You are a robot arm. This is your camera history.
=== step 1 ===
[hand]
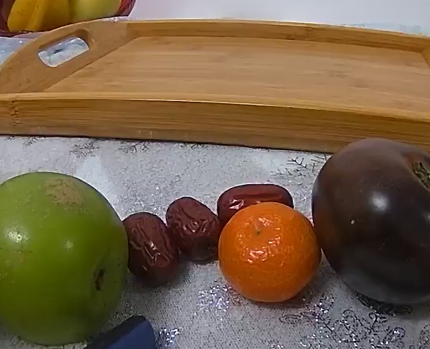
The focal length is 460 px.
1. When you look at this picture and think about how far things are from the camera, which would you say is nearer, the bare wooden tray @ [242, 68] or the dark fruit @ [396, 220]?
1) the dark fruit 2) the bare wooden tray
1
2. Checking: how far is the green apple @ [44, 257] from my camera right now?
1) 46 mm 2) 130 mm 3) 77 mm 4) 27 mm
2
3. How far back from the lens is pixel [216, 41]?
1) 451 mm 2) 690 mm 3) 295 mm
1
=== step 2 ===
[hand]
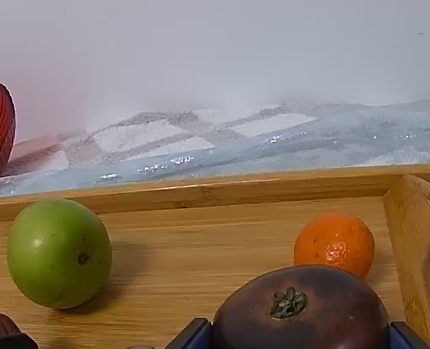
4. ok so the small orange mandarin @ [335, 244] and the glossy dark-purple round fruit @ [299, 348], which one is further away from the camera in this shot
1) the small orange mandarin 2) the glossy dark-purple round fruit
1
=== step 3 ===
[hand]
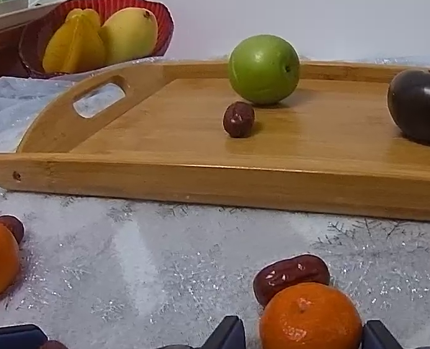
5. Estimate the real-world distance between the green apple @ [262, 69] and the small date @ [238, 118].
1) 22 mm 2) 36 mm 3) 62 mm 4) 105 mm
3
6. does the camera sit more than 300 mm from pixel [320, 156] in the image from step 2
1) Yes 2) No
1
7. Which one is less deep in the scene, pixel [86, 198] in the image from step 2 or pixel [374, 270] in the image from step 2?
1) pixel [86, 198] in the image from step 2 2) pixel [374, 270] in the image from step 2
2
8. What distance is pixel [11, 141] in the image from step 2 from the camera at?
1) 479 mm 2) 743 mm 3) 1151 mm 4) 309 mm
1
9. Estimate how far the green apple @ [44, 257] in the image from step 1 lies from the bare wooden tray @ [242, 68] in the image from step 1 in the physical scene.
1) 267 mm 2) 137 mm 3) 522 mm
1
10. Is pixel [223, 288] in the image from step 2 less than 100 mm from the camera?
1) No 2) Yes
1
